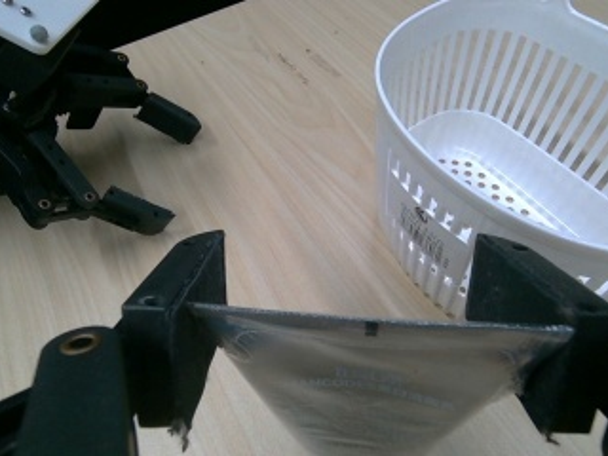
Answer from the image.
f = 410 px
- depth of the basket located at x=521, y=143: 24.3 centimeters
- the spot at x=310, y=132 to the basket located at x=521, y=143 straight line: 14.0 centimeters
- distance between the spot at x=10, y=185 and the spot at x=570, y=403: 24.3 centimeters
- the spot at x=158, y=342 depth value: 6.7 centimeters
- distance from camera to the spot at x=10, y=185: 20.8 centimeters
